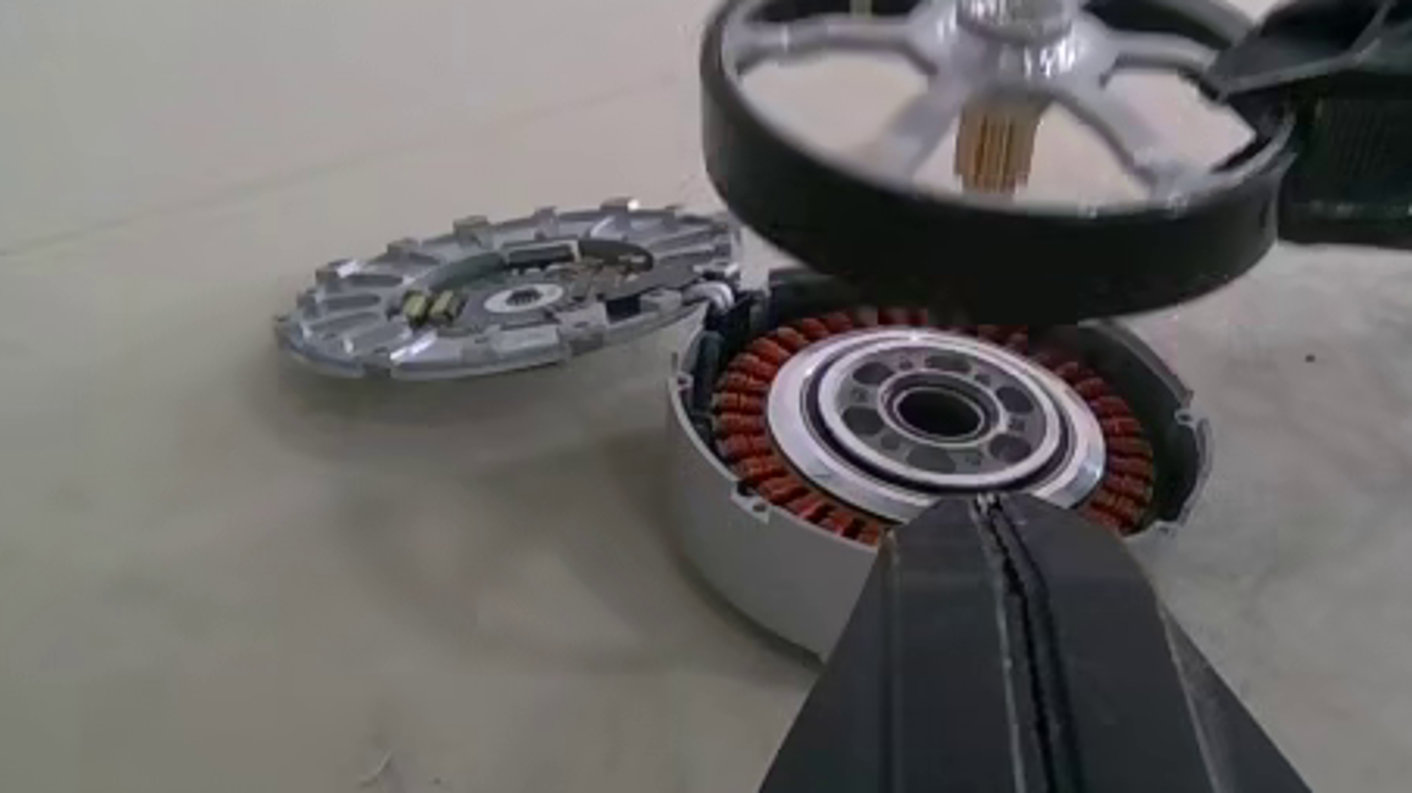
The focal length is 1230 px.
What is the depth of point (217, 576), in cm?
17.8
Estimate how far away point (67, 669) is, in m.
0.16
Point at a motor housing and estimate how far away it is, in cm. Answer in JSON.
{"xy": [923, 454], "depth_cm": 18.4}
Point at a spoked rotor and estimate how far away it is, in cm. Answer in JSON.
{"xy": [991, 129], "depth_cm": 16.4}
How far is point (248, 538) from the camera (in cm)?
18.6
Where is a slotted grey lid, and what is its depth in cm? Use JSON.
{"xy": [504, 288], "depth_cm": 23.0}
